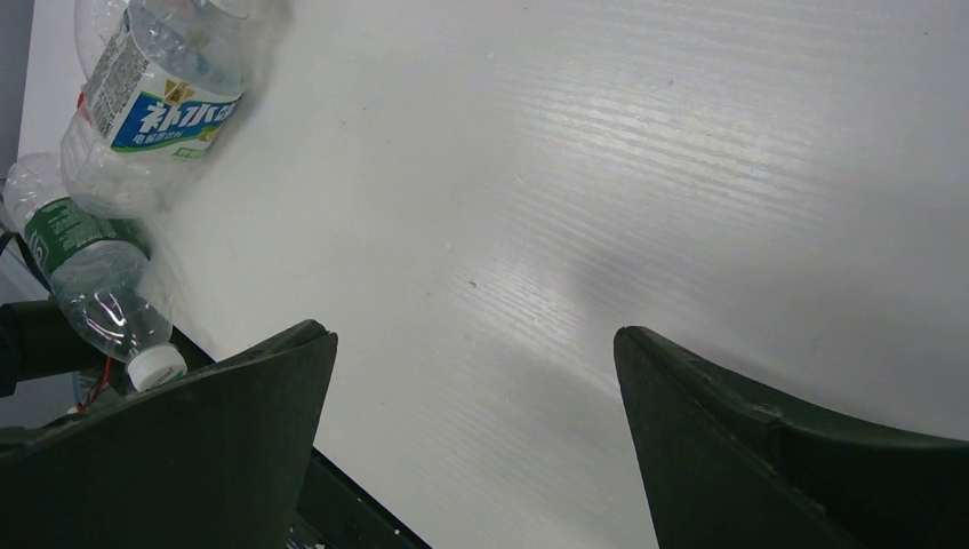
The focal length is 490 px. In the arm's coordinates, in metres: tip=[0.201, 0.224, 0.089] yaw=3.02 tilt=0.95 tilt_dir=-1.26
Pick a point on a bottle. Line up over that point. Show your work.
Bottle: pixel (89, 251)
Where the gripper would land: (569, 307)
Gap right in the image ~ -0.347 m
Gap up in the image ~ 0.023 m
Image right, in the arm's axes = (cos(yaw), sin(yaw)) = (cos(3.02), sin(3.02)) = (-0.993, 0.121)
Image up, in the arm's axes = (-sin(yaw), cos(yaw)) = (-0.121, -0.993)
Move = gap right * image right + gap up * image up = -0.347 * (-0.993, 0.121) + 0.023 * (-0.121, -0.993) = (0.342, -0.065) m
Goal = tip + move = (0.201, 0.224) + (0.342, -0.065) = (0.543, 0.159) m
Length of the move = sqrt(0.342**2 + (-0.065)**2) = 0.348 m
Lined up already (within 0.02 m)? 0.348 >= 0.02, so no
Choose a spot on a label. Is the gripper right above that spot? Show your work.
Label: pixel (159, 117)
Where the gripper would land: (569, 307)
Gap right in the image ~ -0.242 m
Gap up in the image ~ 0.104 m
Image right, in the arm's axes = (cos(yaw), sin(yaw)) = (cos(3.02), sin(3.02)) = (-0.993, 0.121)
Image up, in the arm's axes = (-sin(yaw), cos(yaw)) = (-0.121, -0.993)
Move = gap right * image right + gap up * image up = -0.242 * (-0.993, 0.121) + 0.104 * (-0.121, -0.993) = (0.228, -0.133) m
Goal = tip + move = (0.201, 0.224) + (0.228, -0.133) = (0.429, 0.091) m
Length of the move = sqrt(0.228**2 + (-0.133)**2) = 0.264 m
Lined up (within 0.02 m)? 0.264 >= 0.02, so no
